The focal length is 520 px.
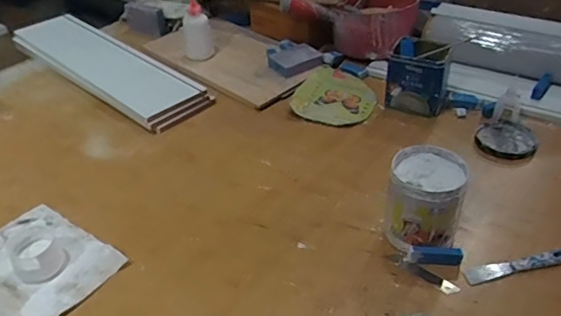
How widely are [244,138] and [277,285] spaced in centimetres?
33.3

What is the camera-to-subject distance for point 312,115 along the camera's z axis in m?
0.984

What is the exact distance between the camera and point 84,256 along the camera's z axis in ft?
2.335

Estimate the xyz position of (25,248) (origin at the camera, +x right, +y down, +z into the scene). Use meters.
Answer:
(-0.342, 0.122, 0.697)

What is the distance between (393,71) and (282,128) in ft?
0.751

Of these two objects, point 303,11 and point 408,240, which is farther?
point 303,11

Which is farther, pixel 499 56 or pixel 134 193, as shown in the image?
pixel 499 56

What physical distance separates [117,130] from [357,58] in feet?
1.741

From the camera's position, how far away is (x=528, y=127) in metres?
0.938

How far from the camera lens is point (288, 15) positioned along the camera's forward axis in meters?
1.130

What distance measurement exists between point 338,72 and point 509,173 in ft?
1.378

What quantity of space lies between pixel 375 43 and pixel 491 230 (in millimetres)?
520

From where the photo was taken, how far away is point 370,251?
72.2 centimetres

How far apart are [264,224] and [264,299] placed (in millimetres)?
131

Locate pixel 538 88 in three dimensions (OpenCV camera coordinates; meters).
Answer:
(0.498, -0.134, 1.004)

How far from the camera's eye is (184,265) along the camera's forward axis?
0.701m

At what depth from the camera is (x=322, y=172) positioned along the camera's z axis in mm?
844

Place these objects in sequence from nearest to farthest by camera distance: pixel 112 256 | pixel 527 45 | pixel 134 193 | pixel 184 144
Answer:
pixel 112 256, pixel 134 193, pixel 184 144, pixel 527 45

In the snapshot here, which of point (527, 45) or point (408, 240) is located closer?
point (408, 240)

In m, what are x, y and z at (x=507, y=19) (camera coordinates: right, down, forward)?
(0.481, -0.292, 1.098)

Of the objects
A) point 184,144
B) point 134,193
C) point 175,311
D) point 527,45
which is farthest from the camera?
point 527,45

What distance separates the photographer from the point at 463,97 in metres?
1.012

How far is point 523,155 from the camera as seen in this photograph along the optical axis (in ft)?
2.861
